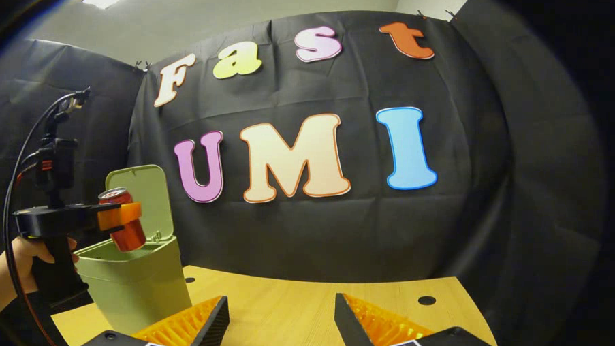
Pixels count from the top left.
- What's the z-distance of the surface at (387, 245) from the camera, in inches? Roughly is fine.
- around 24in
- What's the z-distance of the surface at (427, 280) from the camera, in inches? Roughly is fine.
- around 22in
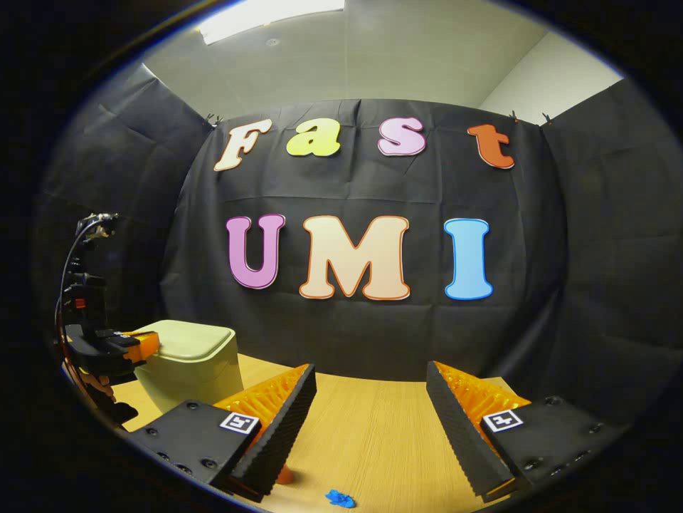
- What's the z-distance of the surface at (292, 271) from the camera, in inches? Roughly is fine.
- around 30in
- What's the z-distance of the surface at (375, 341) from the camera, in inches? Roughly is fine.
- around 27in
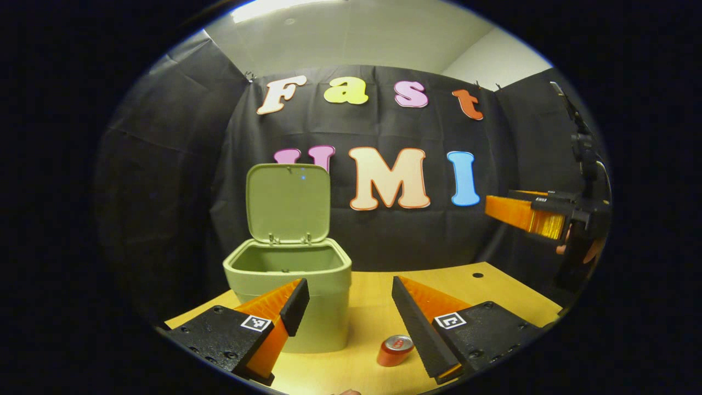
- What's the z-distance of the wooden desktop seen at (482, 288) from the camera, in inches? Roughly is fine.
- around 17in
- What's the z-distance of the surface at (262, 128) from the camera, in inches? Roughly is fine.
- around 30in
